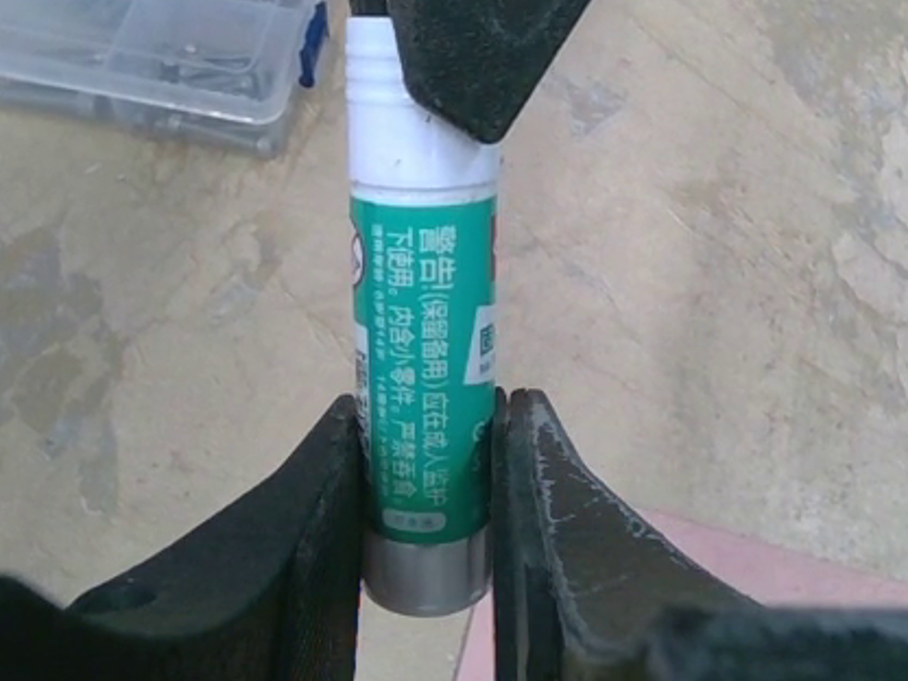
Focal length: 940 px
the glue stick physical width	1.8 cm
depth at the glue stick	11.4 cm
